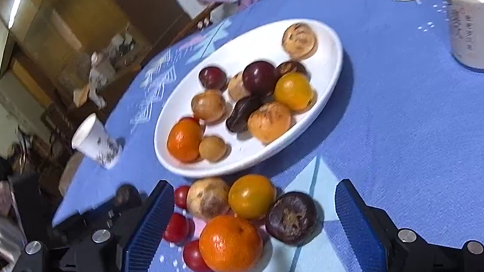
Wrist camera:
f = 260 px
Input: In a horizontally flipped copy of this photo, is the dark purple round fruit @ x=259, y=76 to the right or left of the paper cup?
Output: left
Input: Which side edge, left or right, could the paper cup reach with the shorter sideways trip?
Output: left
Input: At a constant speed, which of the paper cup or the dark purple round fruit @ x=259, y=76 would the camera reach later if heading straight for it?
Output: the paper cup
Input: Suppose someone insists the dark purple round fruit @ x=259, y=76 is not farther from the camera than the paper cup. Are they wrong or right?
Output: right
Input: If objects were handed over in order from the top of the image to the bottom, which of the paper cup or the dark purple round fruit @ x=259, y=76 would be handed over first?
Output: the dark purple round fruit
